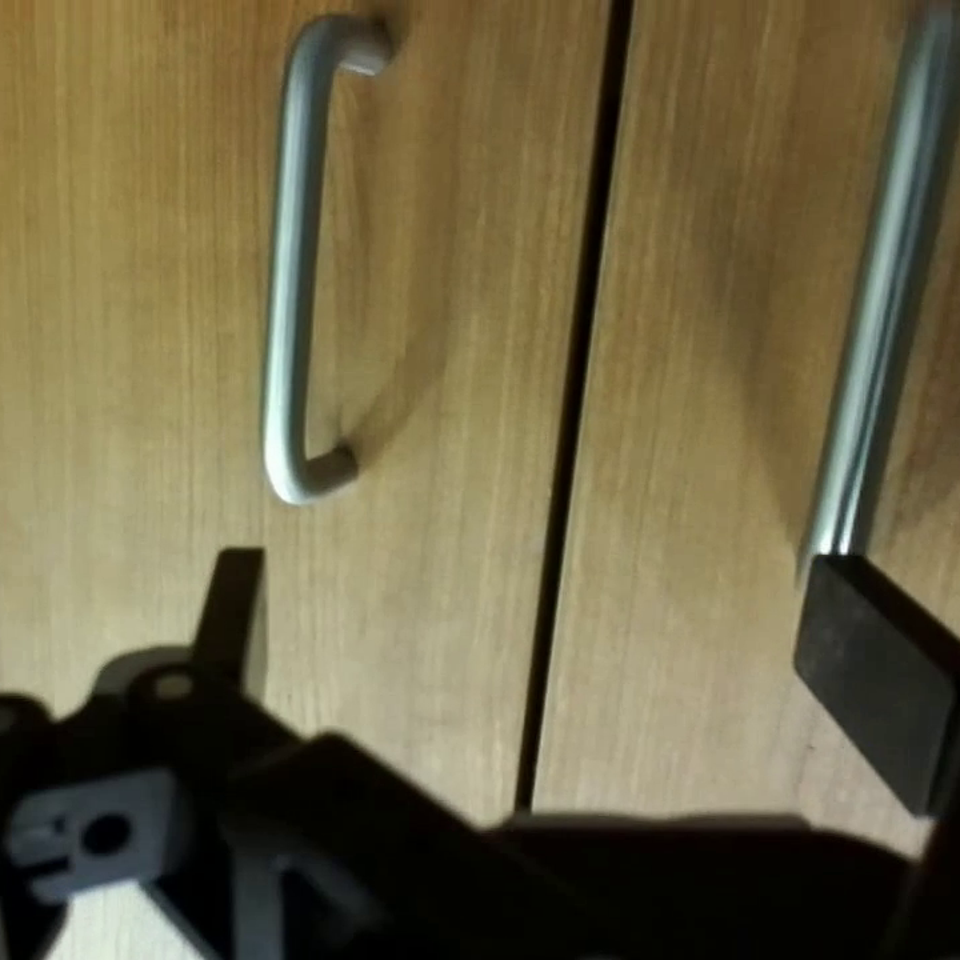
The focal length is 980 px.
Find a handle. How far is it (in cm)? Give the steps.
Location: (888, 279)
Edge pixels: (859, 276), (923, 289)
Apparent size = √((923 − 859)² + (289 − 276)²) = 65 px
Physical size ≈ 1.0 cm
Distance from the camera = focal length × physical size ÷ apparent size = 980 × 1.0 ÷ 65 = 15.1 cm
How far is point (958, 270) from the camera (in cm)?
18.0
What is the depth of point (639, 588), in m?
0.216
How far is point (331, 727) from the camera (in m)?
0.256
